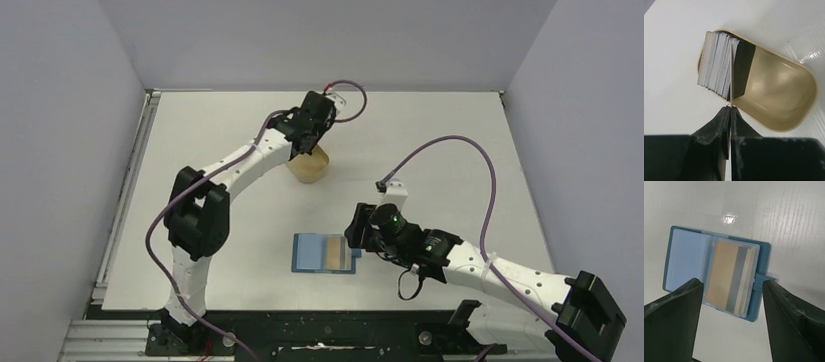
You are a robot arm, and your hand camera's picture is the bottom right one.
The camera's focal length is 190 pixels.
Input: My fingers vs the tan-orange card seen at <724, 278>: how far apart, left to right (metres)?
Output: 0.012 m to the left.
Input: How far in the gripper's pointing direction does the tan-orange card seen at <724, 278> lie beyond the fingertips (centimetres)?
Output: Around 5.9 cm.
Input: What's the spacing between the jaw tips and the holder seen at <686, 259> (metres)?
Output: Around 0.140 m.
